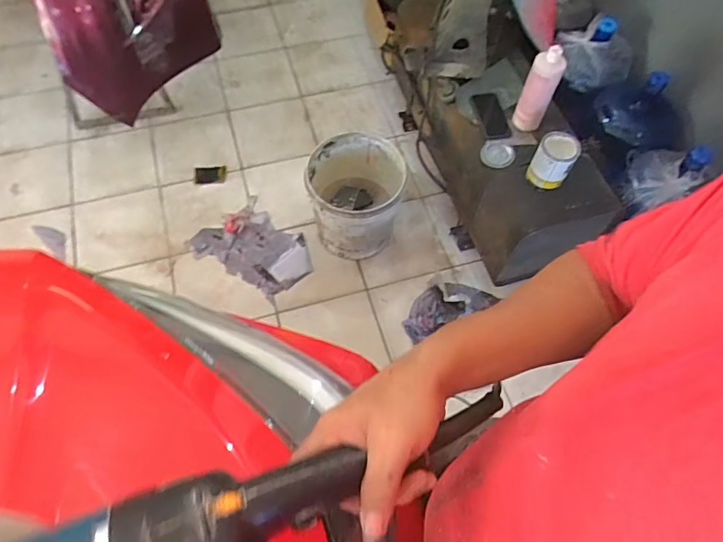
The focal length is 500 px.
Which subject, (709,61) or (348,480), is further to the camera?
(709,61)

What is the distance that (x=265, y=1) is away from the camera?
2239mm

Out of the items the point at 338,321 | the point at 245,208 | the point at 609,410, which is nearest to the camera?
the point at 609,410

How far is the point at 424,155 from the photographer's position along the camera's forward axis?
1822 millimetres

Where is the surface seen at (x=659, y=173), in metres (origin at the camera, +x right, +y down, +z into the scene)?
(0.837, -0.275, 1.409)

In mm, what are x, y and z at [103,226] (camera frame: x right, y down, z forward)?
(-866, -148, 1680)

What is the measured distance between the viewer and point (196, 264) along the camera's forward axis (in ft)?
5.34

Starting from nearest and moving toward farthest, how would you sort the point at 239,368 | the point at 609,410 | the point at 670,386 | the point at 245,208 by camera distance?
the point at 670,386, the point at 609,410, the point at 239,368, the point at 245,208

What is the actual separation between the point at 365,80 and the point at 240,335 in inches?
66.05

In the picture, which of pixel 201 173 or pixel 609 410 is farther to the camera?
pixel 201 173

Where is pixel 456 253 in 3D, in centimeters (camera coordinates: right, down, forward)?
(32.4, -6.1, 170.5)

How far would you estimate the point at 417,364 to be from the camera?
37.5 cm

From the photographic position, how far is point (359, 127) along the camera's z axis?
2.01 metres

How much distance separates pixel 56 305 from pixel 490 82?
1.35 meters

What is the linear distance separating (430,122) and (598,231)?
65.6 centimetres

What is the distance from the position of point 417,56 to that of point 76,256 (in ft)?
4.25

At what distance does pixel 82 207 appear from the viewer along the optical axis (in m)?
1.68

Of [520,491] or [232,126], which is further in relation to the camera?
[232,126]

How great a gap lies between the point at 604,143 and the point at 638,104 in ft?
0.59

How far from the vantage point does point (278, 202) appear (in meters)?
1.77

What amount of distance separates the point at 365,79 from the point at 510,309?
1826 mm

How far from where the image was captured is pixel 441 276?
1.65 metres

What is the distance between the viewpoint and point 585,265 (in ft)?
1.44
